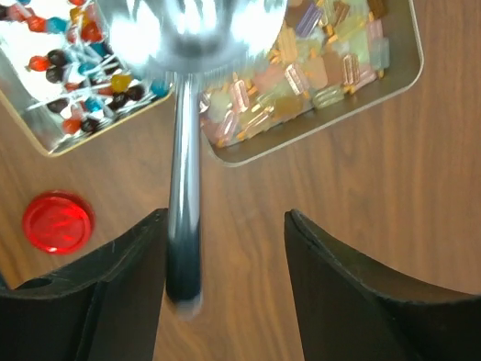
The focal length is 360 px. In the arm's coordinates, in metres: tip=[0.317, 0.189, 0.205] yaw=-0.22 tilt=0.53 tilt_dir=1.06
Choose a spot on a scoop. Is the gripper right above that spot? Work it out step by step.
Scoop: pixel (190, 15)
Where the gripper would land: (191, 116)
Offset right in the picture ≈ -0.014 m
Offset up in the picture ≈ 0.075 m
Picture right, in the arm's axes = (cos(yaw), sin(yaw)) = (cos(-0.22), sin(-0.22)) = (0.976, -0.218)
Picture up, in the arm's axes = (-sin(yaw), cos(yaw)) = (0.218, 0.976)
Move = offset right × picture right + offset up × picture up = -0.014 × (0.976, -0.218) + 0.075 × (0.218, 0.976) = (0.003, 0.076) m
Target = tip + move = (0.317, 0.189) + (0.003, 0.076) = (0.320, 0.265) m
Distance to move = √(0.003² + 0.076²) = 0.076 m
Lined up (within 0.02 m)? 0.076 ≥ 0.02, so no
